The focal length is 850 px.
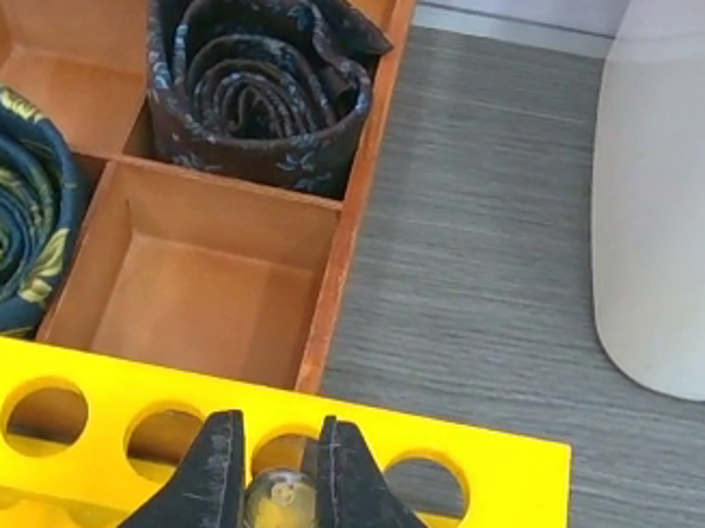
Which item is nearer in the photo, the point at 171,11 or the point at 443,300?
the point at 171,11

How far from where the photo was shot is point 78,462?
0.20 meters

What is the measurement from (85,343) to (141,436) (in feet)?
0.29

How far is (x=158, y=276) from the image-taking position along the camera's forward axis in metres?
0.32

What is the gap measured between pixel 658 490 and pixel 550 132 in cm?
16.4

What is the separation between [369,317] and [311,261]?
3.1cm

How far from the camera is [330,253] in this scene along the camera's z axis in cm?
28.7

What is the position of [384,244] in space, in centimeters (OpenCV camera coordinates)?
(1.2, -0.7, 34.8)

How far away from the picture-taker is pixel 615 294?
31.6cm

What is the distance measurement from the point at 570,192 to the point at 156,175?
0.18 metres

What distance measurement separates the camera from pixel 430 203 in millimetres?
361

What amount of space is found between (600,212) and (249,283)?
14.3cm

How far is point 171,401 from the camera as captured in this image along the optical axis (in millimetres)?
206

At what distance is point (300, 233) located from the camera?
311 millimetres

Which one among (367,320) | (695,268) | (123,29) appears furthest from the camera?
(123,29)

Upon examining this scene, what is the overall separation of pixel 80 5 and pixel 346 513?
31.1 cm

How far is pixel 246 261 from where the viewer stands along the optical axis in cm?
33.2

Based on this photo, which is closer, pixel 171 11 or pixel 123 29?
pixel 171 11

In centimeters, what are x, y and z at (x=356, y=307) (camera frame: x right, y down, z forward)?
(0.1, 1.7, 33.1)

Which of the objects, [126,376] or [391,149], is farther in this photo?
[391,149]

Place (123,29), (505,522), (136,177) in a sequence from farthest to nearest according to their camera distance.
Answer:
(123,29) → (136,177) → (505,522)

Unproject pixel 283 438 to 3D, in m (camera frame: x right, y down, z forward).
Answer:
(-0.017, 0.044, 0.208)

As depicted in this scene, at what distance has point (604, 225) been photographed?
33.7cm
